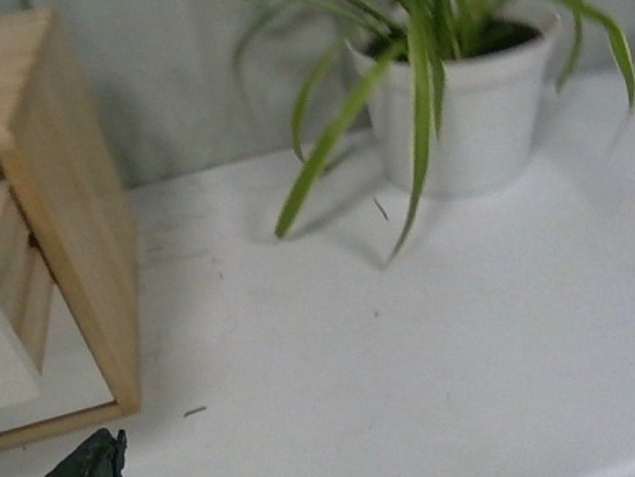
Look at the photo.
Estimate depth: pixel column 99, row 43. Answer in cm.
59.8
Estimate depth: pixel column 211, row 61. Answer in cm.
63.7
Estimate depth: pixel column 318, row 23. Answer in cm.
64.4
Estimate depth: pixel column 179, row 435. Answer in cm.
41.2
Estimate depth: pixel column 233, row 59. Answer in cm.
64.1
